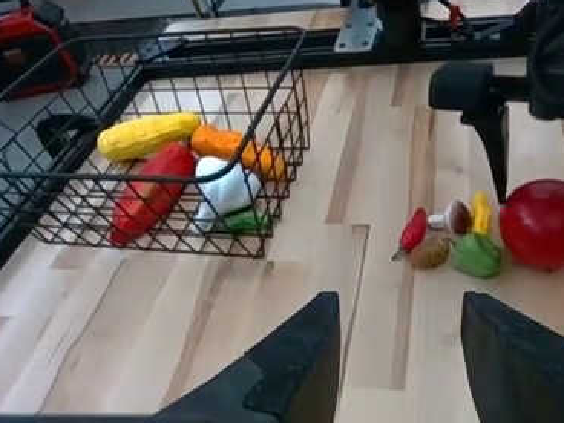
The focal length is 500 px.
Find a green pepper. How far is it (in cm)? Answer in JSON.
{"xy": [477, 253], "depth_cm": 38.2}
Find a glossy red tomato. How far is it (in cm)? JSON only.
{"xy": [544, 213], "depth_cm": 36.1}
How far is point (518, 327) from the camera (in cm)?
8.6
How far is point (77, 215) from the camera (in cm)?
51.8
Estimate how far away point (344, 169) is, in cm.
50.8
